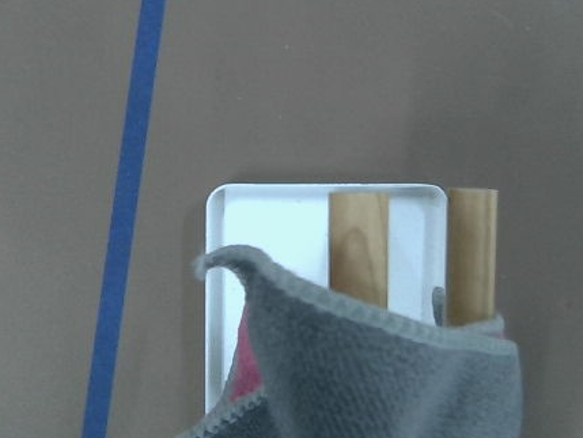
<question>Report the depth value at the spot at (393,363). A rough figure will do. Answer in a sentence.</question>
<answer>From where the picture was taken, the spot at (393,363) is about 10cm away.</answer>
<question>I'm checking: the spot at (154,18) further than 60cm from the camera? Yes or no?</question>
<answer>No</answer>
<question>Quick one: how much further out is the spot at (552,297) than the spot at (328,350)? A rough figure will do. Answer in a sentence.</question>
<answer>Depth-wise, the spot at (552,297) exceeds the spot at (328,350) by 19cm.</answer>
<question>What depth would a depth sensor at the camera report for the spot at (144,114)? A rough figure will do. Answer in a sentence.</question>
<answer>The camera is separated from the spot at (144,114) by 27cm.</answer>
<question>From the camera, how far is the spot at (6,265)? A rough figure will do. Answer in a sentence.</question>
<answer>The spot at (6,265) appears at a camera distance of 27cm.</answer>
